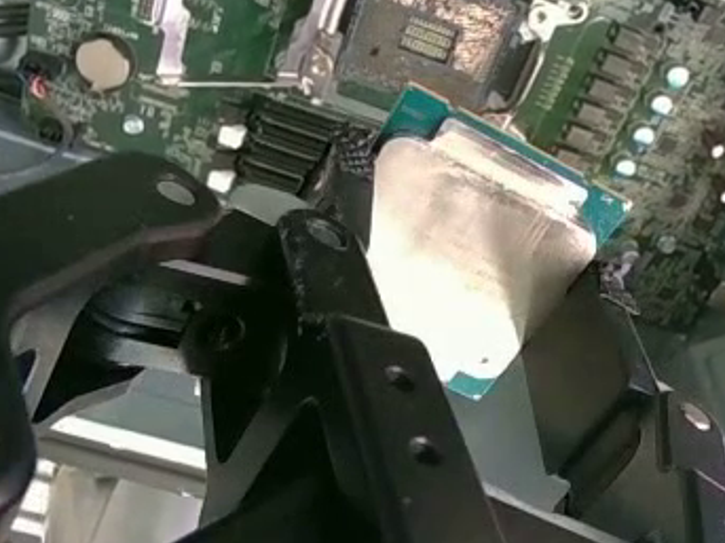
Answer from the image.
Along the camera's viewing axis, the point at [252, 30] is 12.5 in out.
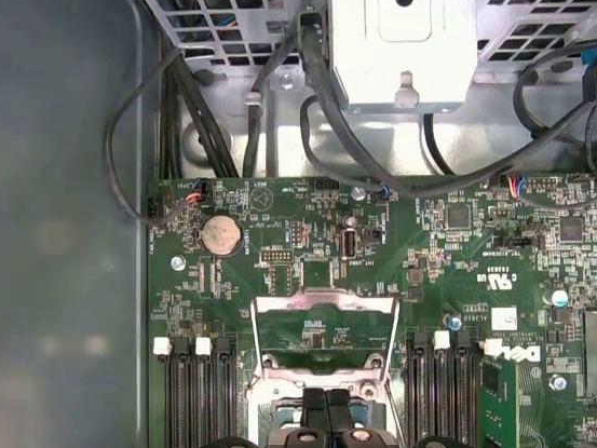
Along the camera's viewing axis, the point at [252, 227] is 8.8 in out.
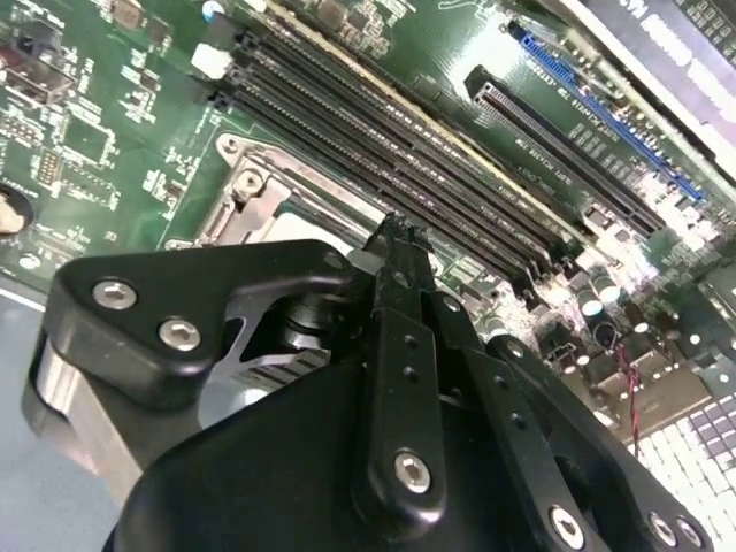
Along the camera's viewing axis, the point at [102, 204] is 7.2 in out.
